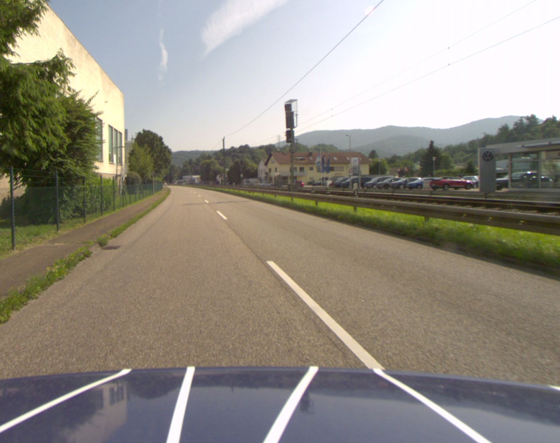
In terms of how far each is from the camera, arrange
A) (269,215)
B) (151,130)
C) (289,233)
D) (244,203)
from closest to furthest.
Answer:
(289,233)
(269,215)
(244,203)
(151,130)

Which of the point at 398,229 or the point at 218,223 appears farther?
the point at 218,223

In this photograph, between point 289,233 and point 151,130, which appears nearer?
point 289,233

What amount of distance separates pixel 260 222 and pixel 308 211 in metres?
3.57

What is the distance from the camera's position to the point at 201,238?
1038 cm

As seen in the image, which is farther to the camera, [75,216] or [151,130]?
[151,130]

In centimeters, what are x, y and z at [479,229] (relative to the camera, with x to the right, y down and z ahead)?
(376, 10, 847)

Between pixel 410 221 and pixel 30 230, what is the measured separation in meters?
11.6

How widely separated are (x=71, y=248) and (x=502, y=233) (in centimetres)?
915

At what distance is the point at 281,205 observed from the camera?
69.6 feet

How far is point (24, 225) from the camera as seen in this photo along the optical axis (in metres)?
11.9

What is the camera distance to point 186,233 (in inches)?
452

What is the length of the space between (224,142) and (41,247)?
60845mm

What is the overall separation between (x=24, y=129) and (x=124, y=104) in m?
36.7

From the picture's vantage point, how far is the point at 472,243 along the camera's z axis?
27.8 ft

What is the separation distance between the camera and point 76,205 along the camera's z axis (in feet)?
39.4

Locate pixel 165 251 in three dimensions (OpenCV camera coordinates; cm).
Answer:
(-283, 76, 852)

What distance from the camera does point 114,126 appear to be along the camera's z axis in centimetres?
3490

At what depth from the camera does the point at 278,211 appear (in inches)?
715

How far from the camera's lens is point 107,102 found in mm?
31708

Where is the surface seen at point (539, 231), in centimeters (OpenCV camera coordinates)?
(411, 10, 734)

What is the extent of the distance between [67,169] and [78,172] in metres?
0.47

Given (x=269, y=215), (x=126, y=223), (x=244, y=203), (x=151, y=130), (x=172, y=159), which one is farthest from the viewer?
(x=172, y=159)
